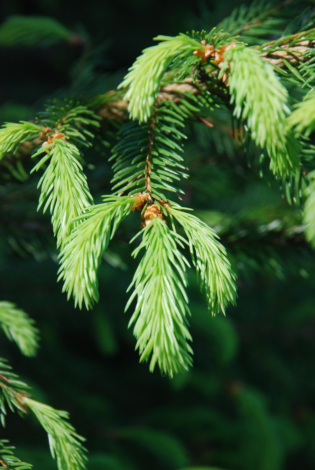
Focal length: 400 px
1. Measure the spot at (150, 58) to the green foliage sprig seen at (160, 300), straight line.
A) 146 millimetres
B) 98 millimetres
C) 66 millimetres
B
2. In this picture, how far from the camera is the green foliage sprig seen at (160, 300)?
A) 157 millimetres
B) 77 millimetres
A
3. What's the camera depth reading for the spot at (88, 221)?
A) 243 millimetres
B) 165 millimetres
B
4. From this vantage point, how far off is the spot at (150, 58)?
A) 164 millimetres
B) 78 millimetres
A
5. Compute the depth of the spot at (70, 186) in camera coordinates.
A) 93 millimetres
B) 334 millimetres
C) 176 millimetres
C
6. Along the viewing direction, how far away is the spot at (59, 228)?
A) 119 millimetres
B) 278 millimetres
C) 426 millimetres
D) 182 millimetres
D
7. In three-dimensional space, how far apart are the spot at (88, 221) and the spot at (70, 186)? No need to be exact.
22 millimetres
